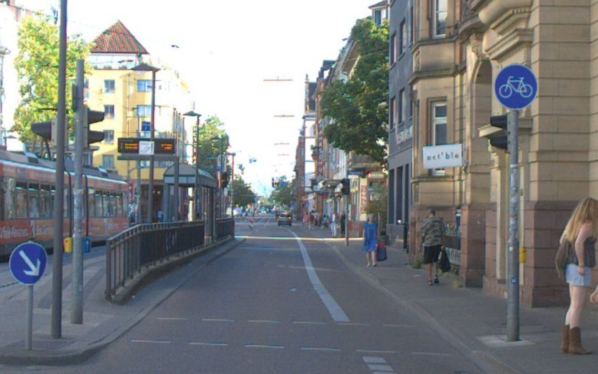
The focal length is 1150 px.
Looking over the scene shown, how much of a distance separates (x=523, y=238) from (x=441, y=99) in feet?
44.4

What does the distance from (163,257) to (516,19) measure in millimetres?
11349

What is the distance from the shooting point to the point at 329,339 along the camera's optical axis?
15.0 meters

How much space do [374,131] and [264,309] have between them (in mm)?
42318

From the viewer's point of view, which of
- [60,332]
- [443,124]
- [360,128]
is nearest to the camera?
[60,332]

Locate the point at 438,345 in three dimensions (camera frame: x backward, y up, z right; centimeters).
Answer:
(-1505, -199, 183)

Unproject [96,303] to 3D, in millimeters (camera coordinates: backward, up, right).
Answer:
(-18220, -1767, -3224)

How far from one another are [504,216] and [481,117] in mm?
4504

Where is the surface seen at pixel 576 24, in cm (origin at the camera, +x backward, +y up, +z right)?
(-2014, 270, 485)

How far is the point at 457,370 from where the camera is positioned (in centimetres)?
1257

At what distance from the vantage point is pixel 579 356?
42.7ft

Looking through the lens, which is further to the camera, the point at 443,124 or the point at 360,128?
the point at 360,128

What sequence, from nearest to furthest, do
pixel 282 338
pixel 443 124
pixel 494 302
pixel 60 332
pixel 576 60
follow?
pixel 60 332 → pixel 282 338 → pixel 576 60 → pixel 494 302 → pixel 443 124

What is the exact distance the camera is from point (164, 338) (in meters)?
14.0

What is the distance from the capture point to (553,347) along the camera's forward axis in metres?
14.0

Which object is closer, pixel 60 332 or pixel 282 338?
pixel 60 332

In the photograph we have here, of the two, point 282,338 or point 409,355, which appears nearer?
point 409,355

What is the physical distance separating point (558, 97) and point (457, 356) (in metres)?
7.53

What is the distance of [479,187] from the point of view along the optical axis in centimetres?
2654

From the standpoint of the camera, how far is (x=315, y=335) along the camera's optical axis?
15.6 m

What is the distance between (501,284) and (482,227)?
396cm

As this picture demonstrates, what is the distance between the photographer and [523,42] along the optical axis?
2058 cm

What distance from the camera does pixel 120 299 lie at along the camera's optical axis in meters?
18.7
